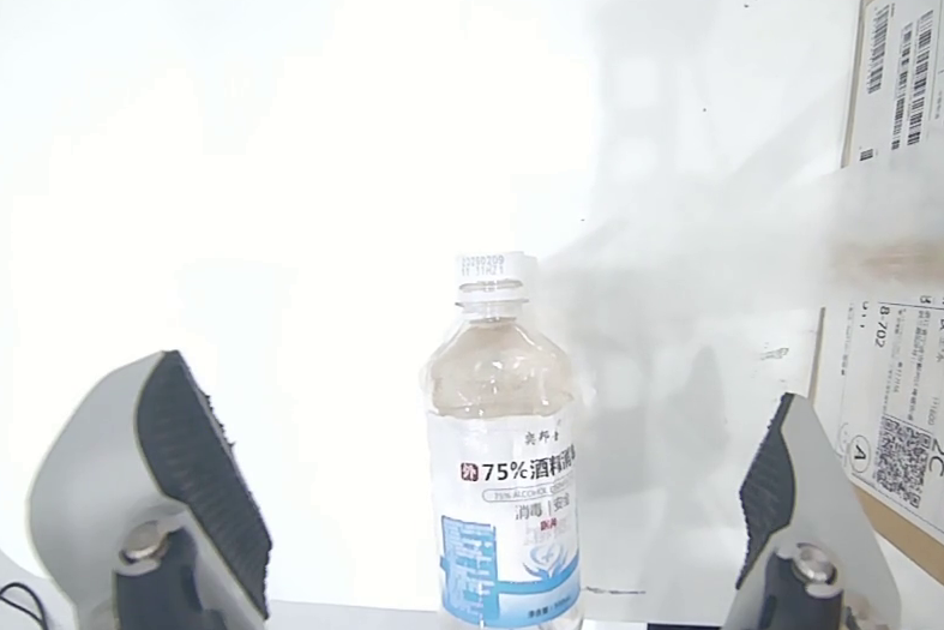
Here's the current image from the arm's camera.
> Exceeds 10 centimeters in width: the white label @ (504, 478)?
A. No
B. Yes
A
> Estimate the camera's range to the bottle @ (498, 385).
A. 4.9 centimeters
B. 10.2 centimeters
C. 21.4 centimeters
C
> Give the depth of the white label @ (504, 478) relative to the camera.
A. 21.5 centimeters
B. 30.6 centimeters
A
